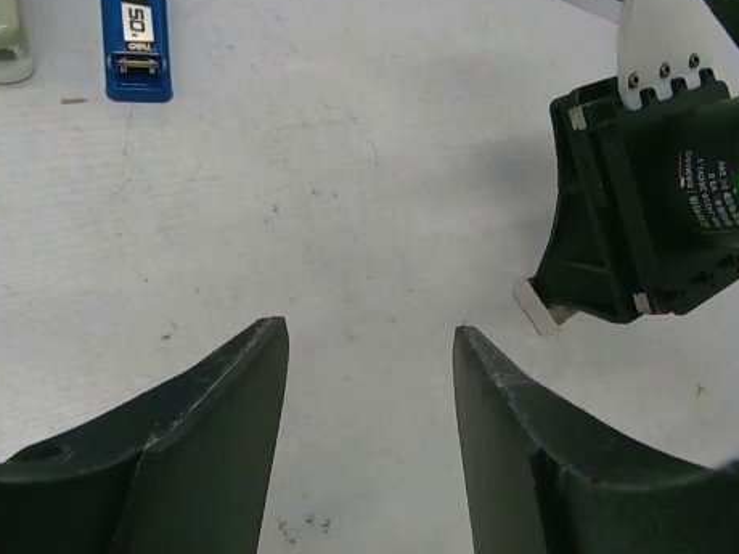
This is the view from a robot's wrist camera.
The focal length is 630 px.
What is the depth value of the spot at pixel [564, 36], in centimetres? The camera is 44.6 cm from the spot at pixel [564, 36].
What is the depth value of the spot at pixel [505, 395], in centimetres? The camera is 9.7 cm from the spot at pixel [505, 395].
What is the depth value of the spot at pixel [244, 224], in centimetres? The camera is 31.6 cm from the spot at pixel [244, 224].
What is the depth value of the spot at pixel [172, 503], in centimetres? The camera is 7.8 cm from the spot at pixel [172, 503].
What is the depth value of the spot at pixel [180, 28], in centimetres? The camera is 35.1 cm from the spot at pixel [180, 28].
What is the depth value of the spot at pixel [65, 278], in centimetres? The camera is 28.1 cm from the spot at pixel [65, 278].
